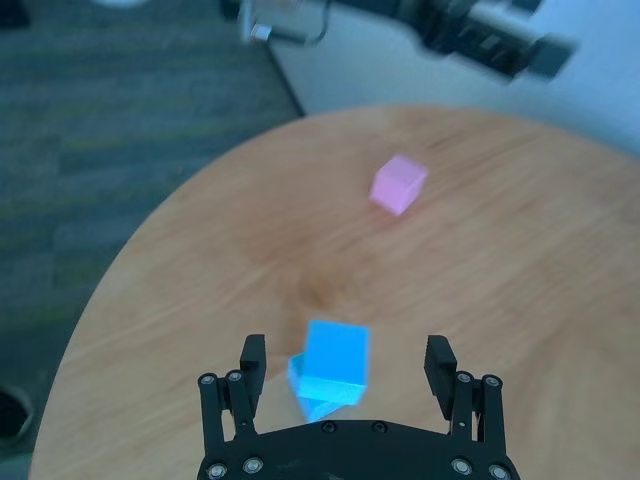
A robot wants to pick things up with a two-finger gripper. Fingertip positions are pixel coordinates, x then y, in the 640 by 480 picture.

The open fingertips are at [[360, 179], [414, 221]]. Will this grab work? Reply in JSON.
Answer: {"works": true}

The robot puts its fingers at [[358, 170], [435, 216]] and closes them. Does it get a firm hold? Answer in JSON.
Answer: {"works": true}

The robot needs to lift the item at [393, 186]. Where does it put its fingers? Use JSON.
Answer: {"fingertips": [[371, 177], [422, 208]]}

